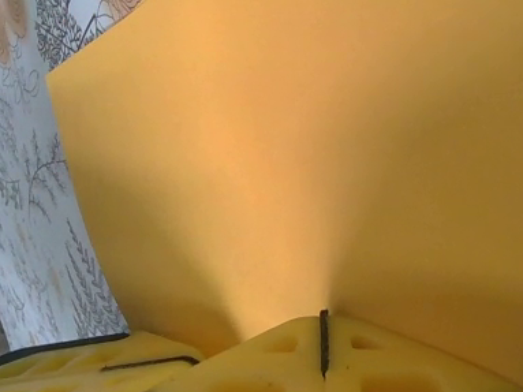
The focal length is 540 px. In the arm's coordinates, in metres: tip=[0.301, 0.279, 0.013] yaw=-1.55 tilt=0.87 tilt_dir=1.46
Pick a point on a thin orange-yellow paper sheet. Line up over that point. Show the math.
Thin orange-yellow paper sheet: at (430, 97)
Going straight down, the gripper lands at: (332, 337)
Error right in the image: about 0.019 m
Error up in the image: about 0.048 m
Image right, in the arm's axes = (cos(yaw), sin(yaw)) = (cos(-1.55), sin(-1.55)) = (0.021, -1.000)
Image up, in the arm's axes = (-sin(yaw), cos(yaw)) = (1.000, 0.021)
Move = error right * image right + error up * image up = 0.019 * (0.021, -1.000) + 0.048 * (1.000, 0.021) = (0.048, -0.018) m
Goal = tip + move = (0.301, 0.279) + (0.048, -0.018) = (0.349, 0.261) m
Distance to move = sqrt(0.048^2 + (-0.018)^2) = 0.051 m
Lined up before moving (within 0.02 m)? 0.051 >= 0.02, so no
